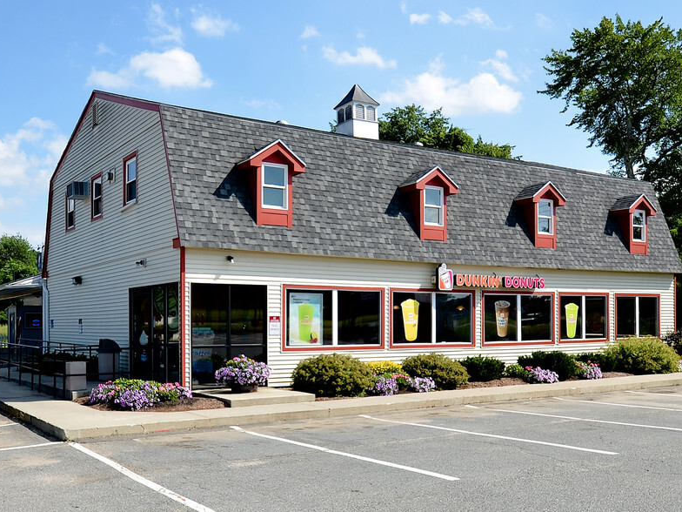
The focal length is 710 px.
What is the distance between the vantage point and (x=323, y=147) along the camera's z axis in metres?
20.5

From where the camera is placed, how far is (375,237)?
19902mm

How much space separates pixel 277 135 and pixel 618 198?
47.7ft

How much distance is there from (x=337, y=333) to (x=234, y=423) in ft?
19.6

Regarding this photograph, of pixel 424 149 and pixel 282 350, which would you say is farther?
pixel 424 149

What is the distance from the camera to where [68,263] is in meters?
25.3

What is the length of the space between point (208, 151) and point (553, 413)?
10410 mm

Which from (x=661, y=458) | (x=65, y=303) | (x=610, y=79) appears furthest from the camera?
(x=610, y=79)

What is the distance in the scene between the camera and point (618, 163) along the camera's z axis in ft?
154

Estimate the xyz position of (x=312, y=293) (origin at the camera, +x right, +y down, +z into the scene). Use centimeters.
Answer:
(-76, 102, 1902)

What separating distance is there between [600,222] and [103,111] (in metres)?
17.7

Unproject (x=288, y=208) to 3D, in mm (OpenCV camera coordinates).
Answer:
(-1376, -1240, 18506)

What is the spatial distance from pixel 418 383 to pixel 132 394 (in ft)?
24.1

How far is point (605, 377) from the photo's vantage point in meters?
22.1

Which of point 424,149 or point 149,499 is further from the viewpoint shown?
point 424,149

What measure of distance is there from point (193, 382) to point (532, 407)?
8.13 metres

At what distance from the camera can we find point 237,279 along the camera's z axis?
17558 millimetres

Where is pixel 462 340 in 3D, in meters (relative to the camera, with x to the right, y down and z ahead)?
(3.72, 2.60, 21.69)

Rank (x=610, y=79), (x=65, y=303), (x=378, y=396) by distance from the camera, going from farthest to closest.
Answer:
(x=610, y=79) > (x=65, y=303) > (x=378, y=396)

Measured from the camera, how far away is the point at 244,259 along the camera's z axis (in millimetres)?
17667

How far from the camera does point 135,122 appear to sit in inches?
784

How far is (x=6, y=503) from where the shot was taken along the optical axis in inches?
300

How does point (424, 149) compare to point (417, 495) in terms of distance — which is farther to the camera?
point (424, 149)
